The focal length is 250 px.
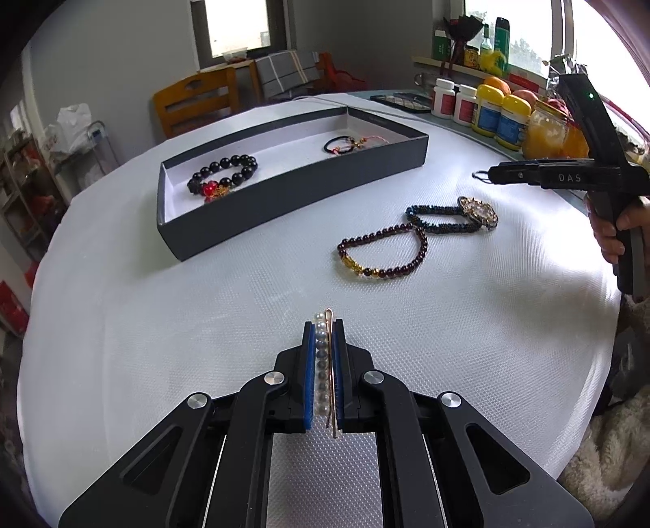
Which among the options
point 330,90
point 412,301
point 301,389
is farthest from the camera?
point 330,90

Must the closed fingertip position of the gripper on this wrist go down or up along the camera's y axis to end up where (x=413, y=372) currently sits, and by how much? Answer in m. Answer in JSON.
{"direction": "down", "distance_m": 0.023}

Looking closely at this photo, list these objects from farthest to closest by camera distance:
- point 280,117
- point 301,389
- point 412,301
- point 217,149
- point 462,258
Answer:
point 280,117
point 217,149
point 462,258
point 412,301
point 301,389

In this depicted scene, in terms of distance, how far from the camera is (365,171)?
235 mm

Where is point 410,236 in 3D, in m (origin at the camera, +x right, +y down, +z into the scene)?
(0.070, -0.026, 0.195)

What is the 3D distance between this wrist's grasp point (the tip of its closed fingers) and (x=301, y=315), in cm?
2.8

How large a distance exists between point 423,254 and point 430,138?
28.4cm

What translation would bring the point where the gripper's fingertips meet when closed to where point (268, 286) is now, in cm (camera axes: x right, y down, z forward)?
(-3.9, -2.2, 3.9)

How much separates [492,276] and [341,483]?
0.570 ft

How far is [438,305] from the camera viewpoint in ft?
0.50

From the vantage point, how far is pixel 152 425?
0.338 feet

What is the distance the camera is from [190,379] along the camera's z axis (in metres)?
0.13

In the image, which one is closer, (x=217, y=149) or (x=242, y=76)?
(x=217, y=149)

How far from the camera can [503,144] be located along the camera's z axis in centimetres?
35.2

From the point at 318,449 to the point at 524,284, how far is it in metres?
0.19

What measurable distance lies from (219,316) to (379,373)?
11.9 centimetres

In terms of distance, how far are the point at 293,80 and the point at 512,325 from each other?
1.28 meters

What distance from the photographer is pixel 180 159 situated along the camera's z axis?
0.27 m

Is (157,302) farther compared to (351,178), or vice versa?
(351,178)

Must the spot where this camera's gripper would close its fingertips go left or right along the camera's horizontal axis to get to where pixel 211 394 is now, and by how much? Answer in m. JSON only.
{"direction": "left", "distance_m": 0.065}

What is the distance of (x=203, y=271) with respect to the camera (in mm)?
182

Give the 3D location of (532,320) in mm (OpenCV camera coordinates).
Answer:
(153, 38, 134)

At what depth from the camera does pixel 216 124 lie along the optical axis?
48.2 centimetres

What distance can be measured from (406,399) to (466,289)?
12.4cm

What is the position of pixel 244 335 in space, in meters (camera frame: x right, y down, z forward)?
(-0.050, 0.042, 0.146)

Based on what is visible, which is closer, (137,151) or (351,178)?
(351,178)

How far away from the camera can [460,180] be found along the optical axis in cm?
25.6
